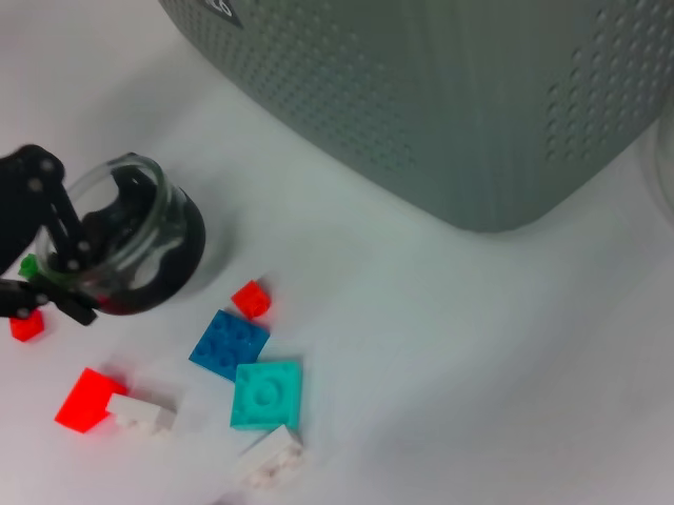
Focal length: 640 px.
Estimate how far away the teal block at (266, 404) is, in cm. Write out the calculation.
Actual span ~ 3.2 cm
Opposite edges: (266, 363), (266, 429)
Apparent span = 429 - 363 = 66 px
Depth = focal length * actual span / apparent span = 640 * 3.2 / 66 = 31.0 cm
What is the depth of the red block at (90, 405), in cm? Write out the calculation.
Actual span ~ 3.0 cm
Opposite edges: (76, 429), (107, 378)
Apparent span = sqrt((107 - 76)**2 + (429 - 378)**2) = 60 px
Depth = focal length * actual span / apparent span = 640 * 3.0 / 60 = 32.0 cm
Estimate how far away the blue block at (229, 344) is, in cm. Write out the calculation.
Actual span ~ 3.1 cm
Opposite edges: (215, 372), (243, 320)
Apparent span = sqrt((243 - 215)**2 + (372 - 320)**2) = 59 px
Depth = focal length * actual span / apparent span = 640 * 3.1 / 59 = 33.6 cm
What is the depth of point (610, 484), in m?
0.261
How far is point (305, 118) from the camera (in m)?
0.343
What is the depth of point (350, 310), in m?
0.332
